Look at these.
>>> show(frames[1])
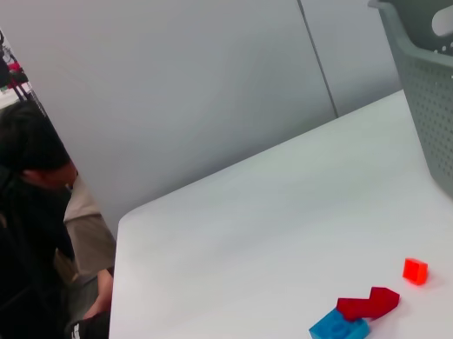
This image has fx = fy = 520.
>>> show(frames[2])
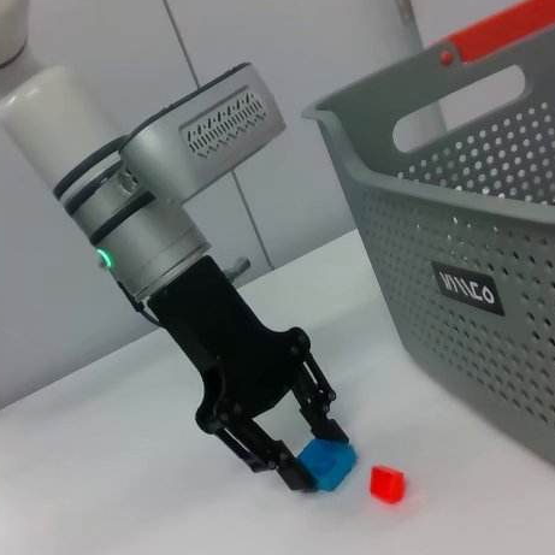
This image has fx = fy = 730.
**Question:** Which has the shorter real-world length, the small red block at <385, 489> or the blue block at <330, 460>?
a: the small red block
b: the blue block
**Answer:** a

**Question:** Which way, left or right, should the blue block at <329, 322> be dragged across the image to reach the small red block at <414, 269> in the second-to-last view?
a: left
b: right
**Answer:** b

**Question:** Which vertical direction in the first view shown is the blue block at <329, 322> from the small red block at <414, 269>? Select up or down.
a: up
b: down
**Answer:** b

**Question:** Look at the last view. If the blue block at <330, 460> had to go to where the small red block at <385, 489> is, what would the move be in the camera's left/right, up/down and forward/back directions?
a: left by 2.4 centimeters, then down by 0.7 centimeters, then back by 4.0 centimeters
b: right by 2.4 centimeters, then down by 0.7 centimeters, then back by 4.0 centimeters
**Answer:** b

